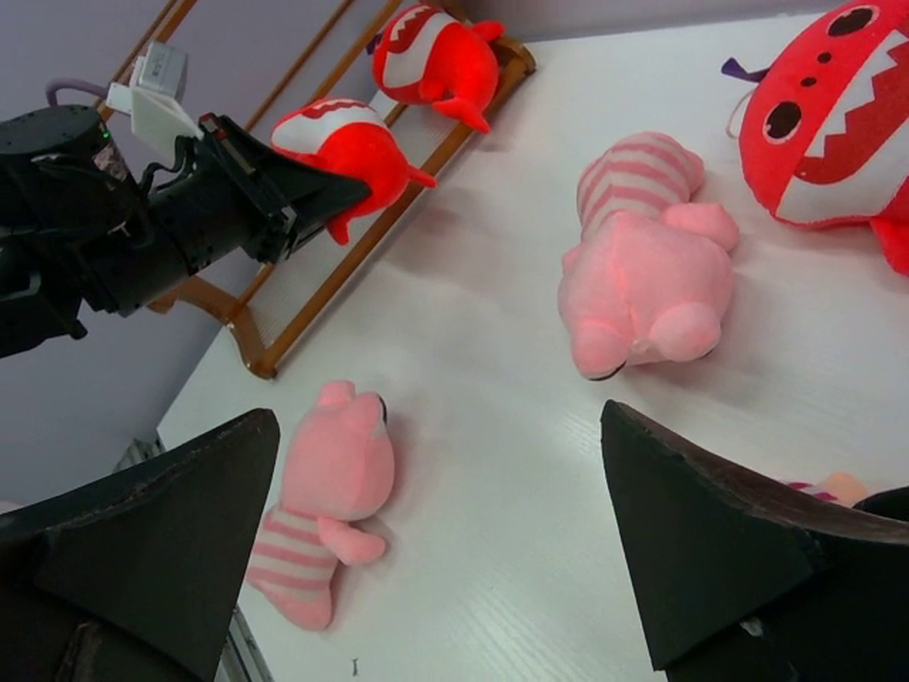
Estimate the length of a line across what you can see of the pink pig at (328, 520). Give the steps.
Actual span ≈ 19.4 cm
Edge pixels: (292, 621), (375, 394)
Span in the image = √((375 − 292)² + (621 − 394)²) = 242 px
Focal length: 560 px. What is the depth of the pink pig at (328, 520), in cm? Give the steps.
Depth = focal length × actual span / span in the image = 560 × 19.4 / 242 = 44.9 cm
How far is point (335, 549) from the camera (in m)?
0.44
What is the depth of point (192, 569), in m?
0.10
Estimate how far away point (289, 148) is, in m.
0.49
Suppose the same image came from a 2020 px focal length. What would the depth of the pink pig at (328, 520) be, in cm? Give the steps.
Depth = focal length × actual span / span in the image = 2020 × 19.4 / 242 = 161.9 cm
